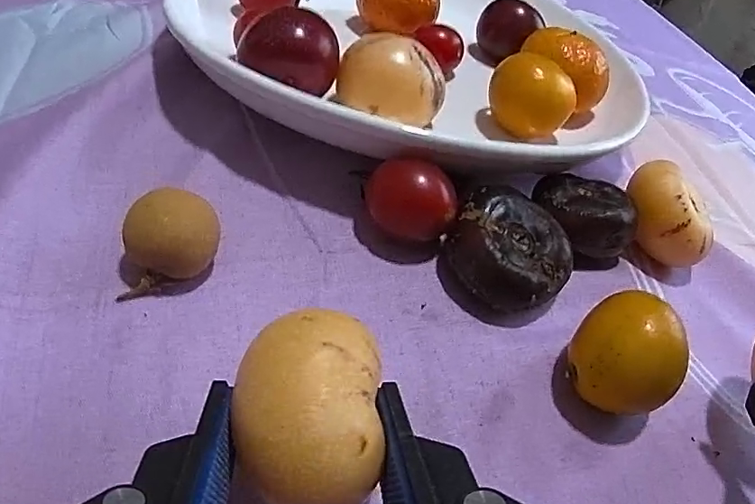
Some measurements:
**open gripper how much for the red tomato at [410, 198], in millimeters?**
31 mm

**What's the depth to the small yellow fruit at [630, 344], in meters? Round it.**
0.14 m

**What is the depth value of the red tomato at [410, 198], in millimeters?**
178 mm

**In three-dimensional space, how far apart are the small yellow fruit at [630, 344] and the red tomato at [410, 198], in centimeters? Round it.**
8 cm

